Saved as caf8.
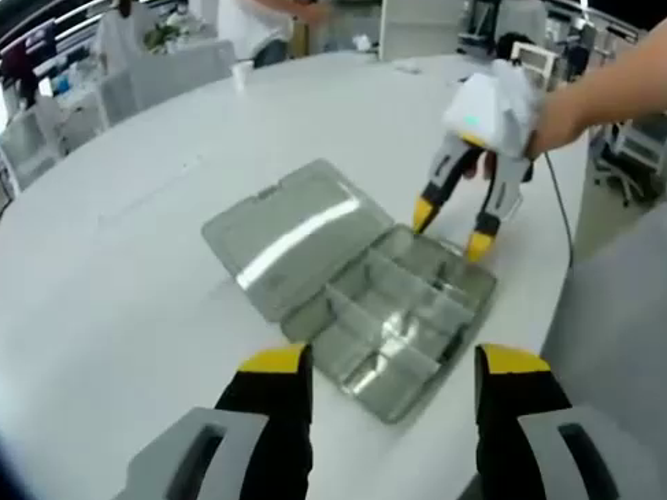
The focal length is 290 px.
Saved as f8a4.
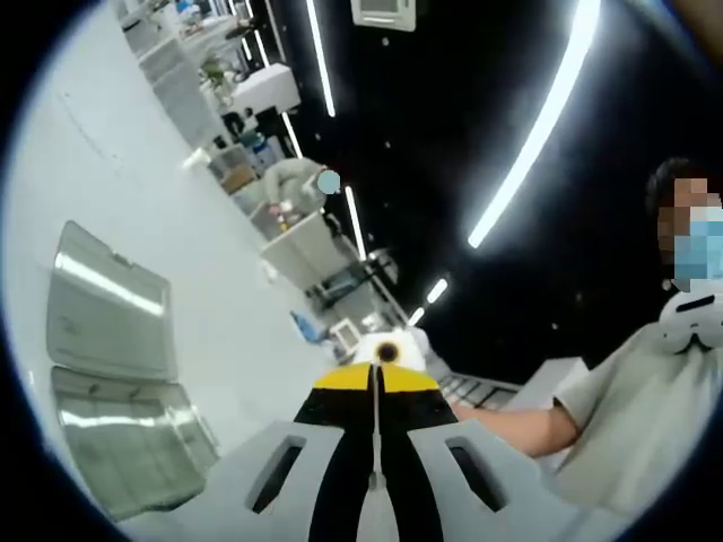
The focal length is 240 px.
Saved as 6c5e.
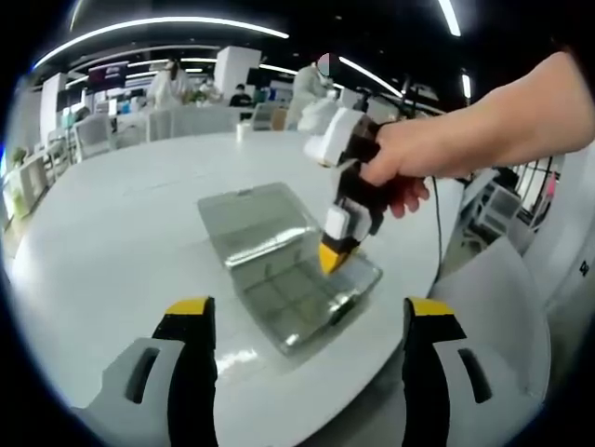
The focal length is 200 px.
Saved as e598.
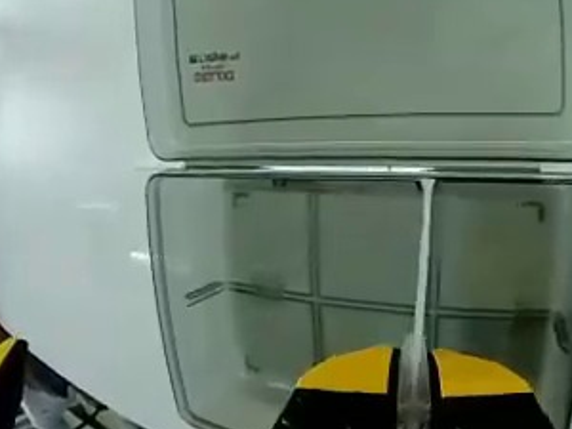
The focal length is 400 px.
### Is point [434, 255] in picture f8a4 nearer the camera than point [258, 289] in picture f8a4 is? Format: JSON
{"answer": false}

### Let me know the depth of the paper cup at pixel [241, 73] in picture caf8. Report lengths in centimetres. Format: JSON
{"answer_cm": 75.4}

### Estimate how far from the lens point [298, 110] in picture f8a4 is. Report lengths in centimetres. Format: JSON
{"answer_cm": 434.9}

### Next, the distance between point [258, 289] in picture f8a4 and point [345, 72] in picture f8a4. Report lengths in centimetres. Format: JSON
{"answer_cm": 397.4}

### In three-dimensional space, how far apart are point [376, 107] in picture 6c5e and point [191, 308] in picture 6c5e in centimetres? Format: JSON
{"answer_cm": 164.2}

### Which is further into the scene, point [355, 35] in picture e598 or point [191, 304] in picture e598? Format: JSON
{"answer": "point [191, 304] in picture e598"}

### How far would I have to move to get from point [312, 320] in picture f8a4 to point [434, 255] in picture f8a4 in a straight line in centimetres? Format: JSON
{"answer_cm": 310.8}

